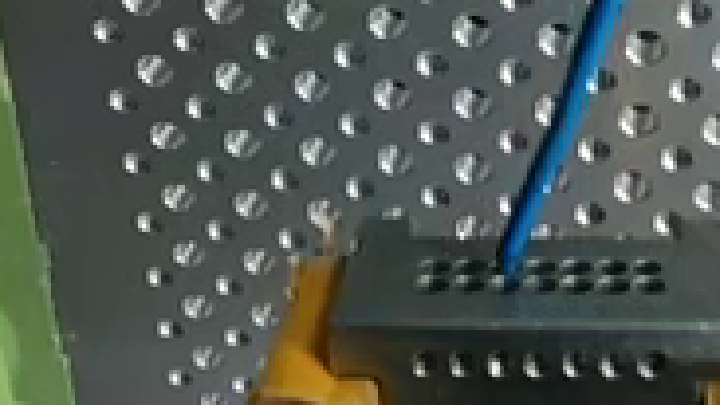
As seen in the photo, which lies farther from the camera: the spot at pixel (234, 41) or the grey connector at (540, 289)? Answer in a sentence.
The spot at pixel (234, 41) sits farther back.
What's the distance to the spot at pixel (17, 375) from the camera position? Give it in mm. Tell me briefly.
About 391 mm.
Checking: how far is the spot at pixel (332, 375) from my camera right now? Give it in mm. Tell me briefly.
Close to 122 mm.
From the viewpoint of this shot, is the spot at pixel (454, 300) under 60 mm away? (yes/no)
No.
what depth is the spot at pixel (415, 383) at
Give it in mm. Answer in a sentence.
I'd estimate 121 mm.
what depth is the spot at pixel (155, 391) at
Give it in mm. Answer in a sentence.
That's 380 mm.
